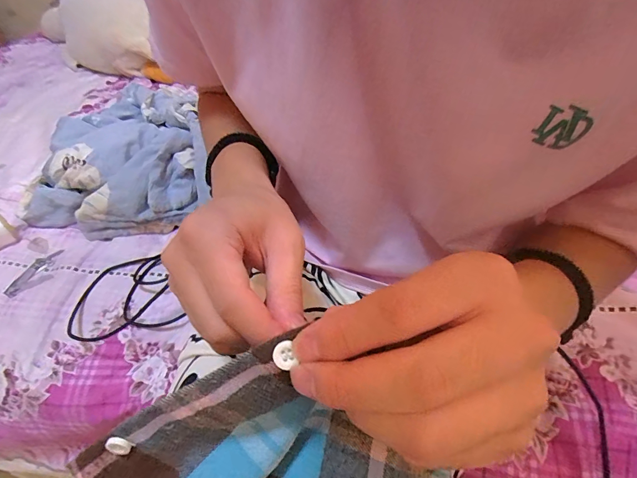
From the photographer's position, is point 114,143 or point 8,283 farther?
point 114,143

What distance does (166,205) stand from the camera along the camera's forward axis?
59.4 cm

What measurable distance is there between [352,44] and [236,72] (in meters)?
0.107

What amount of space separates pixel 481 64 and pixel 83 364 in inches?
21.74

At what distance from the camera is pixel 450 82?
0.675ft

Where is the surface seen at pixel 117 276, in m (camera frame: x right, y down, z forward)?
(-0.314, 0.059, 0.546)

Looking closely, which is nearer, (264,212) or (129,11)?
(264,212)

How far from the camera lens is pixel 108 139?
62.9cm

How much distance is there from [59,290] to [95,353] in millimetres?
126

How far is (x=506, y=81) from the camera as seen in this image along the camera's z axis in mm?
198

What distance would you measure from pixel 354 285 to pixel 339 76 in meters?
0.194

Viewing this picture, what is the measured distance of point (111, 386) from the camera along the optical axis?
451 millimetres

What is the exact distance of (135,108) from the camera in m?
0.739

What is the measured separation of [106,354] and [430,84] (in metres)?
0.506

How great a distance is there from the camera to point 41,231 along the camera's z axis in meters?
0.625

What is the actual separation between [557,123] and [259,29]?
7.83 inches

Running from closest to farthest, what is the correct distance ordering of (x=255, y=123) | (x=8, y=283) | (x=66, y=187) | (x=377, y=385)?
(x=377, y=385), (x=255, y=123), (x=8, y=283), (x=66, y=187)

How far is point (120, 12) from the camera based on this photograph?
1.078 metres

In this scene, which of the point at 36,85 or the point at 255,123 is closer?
the point at 255,123

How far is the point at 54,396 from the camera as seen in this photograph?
449 millimetres

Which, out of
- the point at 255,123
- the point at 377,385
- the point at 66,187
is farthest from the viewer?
the point at 66,187

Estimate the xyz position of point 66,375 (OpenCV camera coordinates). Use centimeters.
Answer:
(-33.2, 18.0, 46.0)

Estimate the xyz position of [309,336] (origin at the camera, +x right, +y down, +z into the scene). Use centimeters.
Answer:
(-0.3, 3.8, 13.6)
